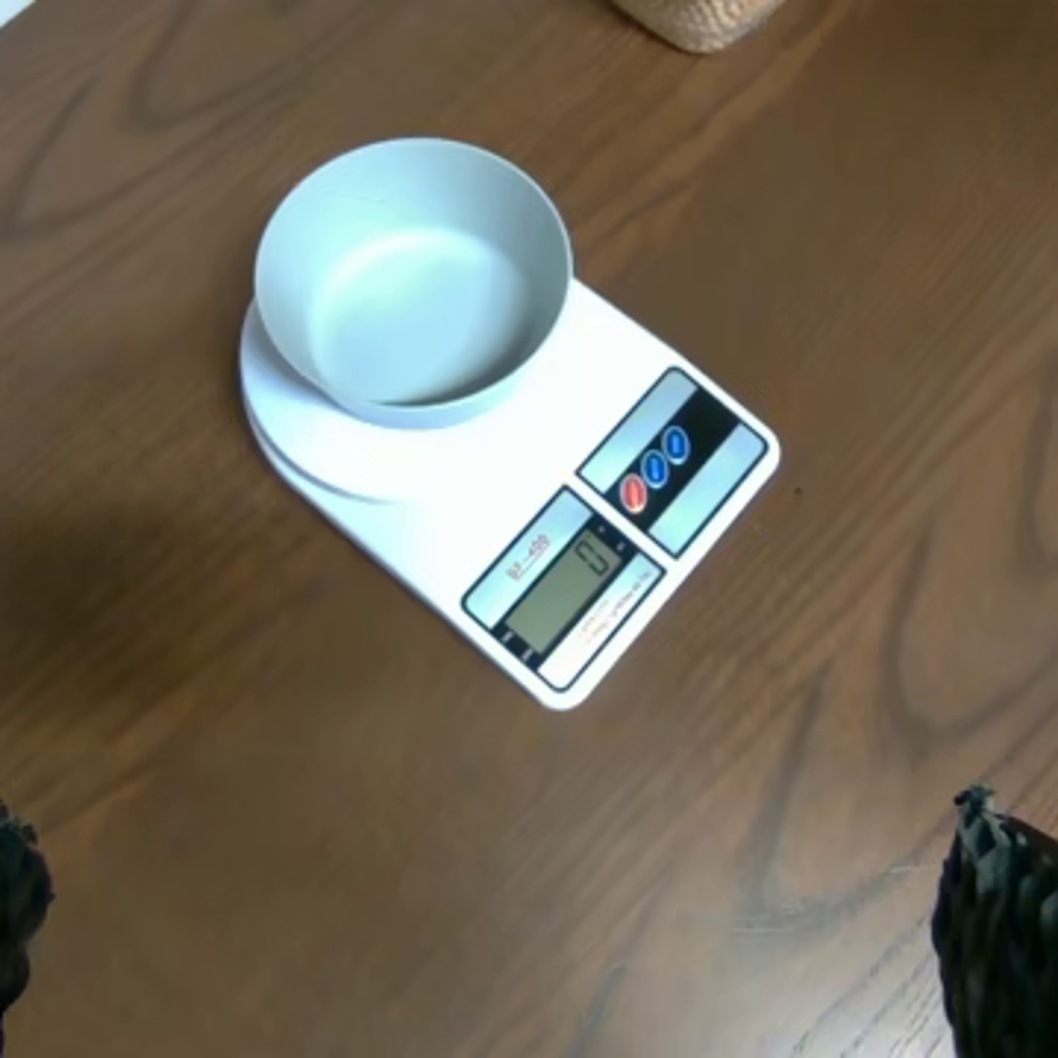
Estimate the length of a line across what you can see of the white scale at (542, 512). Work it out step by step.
Actual size ≈ 15.2 cm
Opposite edges: (376, 556), (594, 294)
Apparent size = √((594 - 376)² + (556 - 294)²) = 341 px
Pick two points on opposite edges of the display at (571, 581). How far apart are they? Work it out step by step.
Actual size ≈ 5.0 cm
Opposite edges: (524, 636), (603, 545)
Apparent size = √((603 - 524)² + (636 - 545)²) = 121 px
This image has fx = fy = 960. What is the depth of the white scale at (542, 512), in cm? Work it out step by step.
Distance = focal length · actual size / apparent size = 960 · 15.2 / 341 = 42.8 cm
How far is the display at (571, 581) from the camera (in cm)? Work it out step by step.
Distance = focal length · actual size / apparent size = 960 · 5.0 / 121 = 39.7 cm
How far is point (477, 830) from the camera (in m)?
0.374
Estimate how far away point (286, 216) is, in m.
0.369
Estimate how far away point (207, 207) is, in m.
0.472
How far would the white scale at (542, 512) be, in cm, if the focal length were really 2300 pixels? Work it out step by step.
Distance = focal length · actual size / apparent size = 2300 · 15.2 / 341 = 102.5 cm
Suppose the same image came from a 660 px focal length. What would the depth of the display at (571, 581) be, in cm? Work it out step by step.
Distance = focal length · actual size / apparent size = 660 · 5.0 / 121 = 27.3 cm
